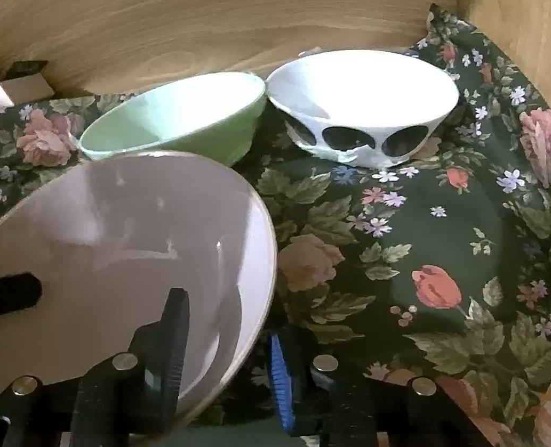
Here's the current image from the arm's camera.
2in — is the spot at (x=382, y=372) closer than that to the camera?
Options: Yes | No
No
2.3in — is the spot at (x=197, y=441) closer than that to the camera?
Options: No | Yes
No
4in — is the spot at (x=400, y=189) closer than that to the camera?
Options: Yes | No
No
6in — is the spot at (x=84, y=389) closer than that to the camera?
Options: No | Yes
Yes
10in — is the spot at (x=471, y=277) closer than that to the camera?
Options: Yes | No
Yes
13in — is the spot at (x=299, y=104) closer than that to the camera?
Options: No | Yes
Yes
